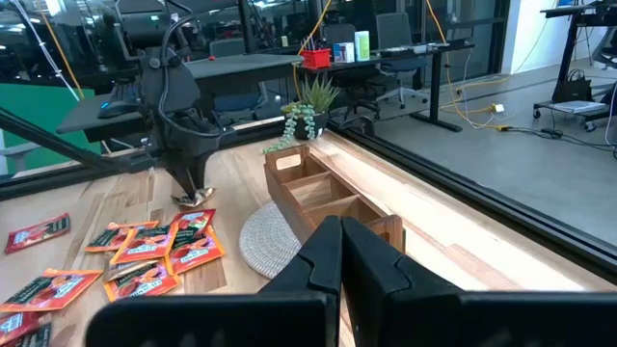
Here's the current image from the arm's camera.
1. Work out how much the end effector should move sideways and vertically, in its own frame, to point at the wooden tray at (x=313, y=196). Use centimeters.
left: 1.3 cm, down: 11.8 cm
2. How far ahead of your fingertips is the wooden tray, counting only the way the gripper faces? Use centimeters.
28.4 cm
